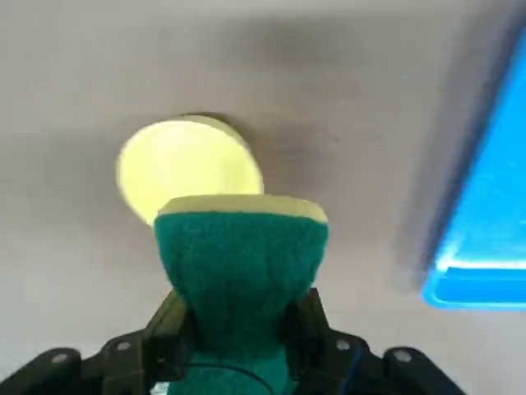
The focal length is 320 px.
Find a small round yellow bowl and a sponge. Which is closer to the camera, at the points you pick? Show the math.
Small round yellow bowl: pixel (191, 155), depth ≈ 28.1 cm
Sponge: pixel (242, 255), depth ≈ 11.5 cm
Compare the depths: 11.5 < 28.1
Answer: sponge
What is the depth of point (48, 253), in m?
0.376
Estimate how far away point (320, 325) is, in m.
0.111
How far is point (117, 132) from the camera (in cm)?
28.6
